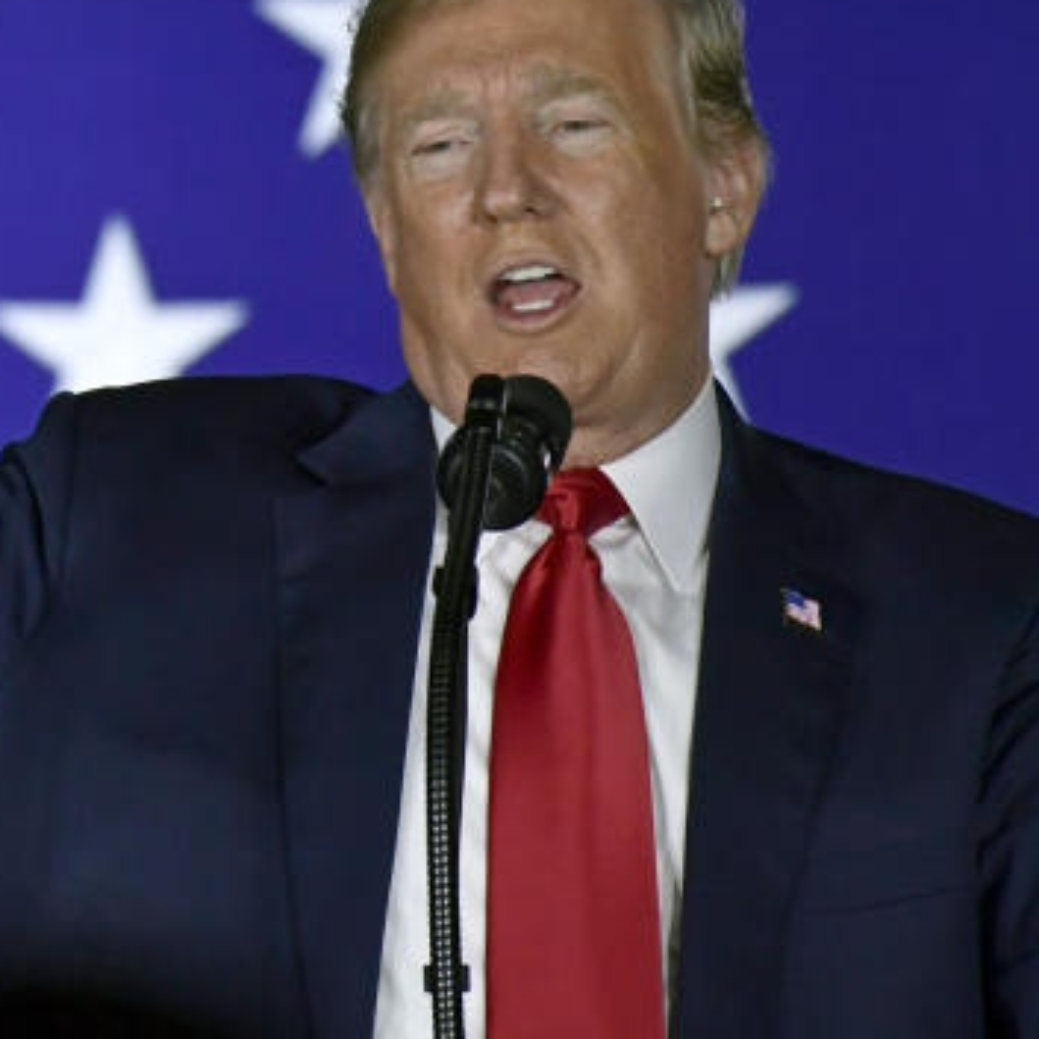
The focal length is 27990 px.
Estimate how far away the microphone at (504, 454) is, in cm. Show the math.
Opposite edges: (546, 380), (481, 532)
Real size across the view ≈ 6.8 cm
Size in pixels = √((546 - 481)² + (532 - 380)²) = 165 px
Depth = focal length × real size / size in pixels = 27990 × 6.8 / 165 = 1153.5 cm
